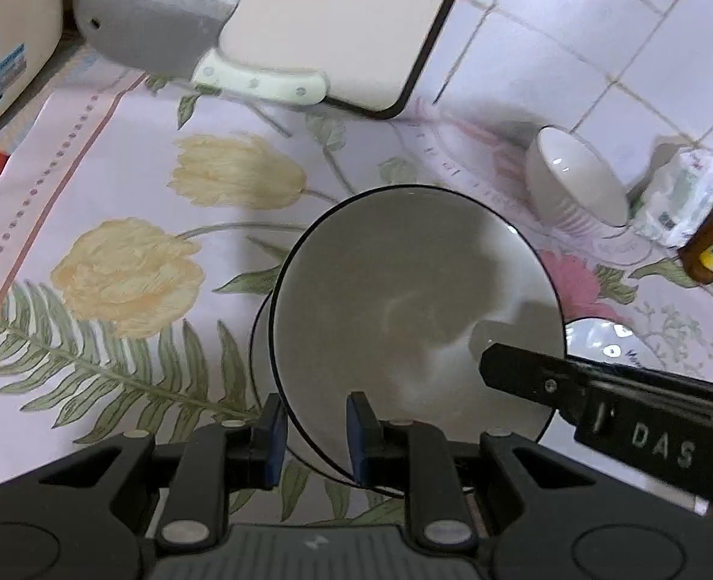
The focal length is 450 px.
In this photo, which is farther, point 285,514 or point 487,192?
point 487,192

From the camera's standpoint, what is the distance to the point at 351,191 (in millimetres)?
335

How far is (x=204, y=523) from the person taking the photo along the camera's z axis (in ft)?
0.197

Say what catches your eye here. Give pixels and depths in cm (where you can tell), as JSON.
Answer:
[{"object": "packet", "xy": [680, 198], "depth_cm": 41.6}, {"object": "white cutting board", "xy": [309, 0], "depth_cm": 30.3}, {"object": "small bowl", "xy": [578, 186]}, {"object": "cleaver", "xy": [159, 42], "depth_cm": 31.2}]

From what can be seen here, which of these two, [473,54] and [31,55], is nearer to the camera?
[31,55]

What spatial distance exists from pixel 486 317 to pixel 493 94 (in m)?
0.322

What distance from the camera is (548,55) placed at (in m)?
0.363

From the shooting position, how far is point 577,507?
0.208 ft

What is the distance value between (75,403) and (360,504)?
0.551 ft

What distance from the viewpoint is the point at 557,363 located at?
0.487 feet

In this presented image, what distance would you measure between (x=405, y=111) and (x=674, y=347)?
1.275 ft

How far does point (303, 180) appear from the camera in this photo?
12.77 inches

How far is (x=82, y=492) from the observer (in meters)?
0.061

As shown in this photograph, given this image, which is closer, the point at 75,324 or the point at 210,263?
the point at 75,324

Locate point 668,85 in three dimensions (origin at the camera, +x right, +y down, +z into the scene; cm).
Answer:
(33.4, -21.4, 34.9)

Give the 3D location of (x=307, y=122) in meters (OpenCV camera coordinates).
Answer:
(-0.038, -0.138, 0.352)

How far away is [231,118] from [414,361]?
0.809ft

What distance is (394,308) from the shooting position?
193 millimetres
